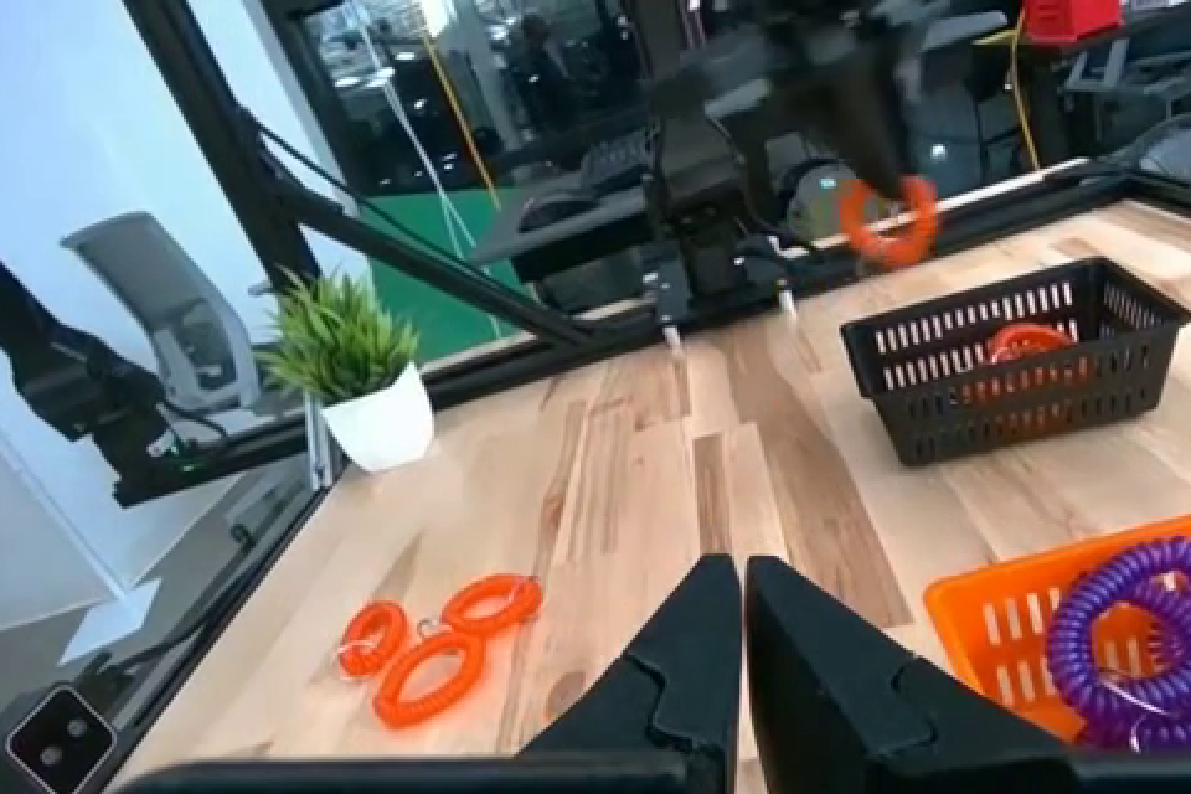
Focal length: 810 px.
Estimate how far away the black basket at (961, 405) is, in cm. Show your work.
Actual size ≈ 15.0 cm
Edge pixels: (872, 400), (1188, 316)
Size in the image = √((1188 - 872)² + (400 - 316)²) = 327 px
Depth = focal length · actual size / size in the image = 810 · 15.0 / 327 = 37.2 cm
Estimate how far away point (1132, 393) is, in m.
0.40
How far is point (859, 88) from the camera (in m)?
0.35
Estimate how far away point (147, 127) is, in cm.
316.3
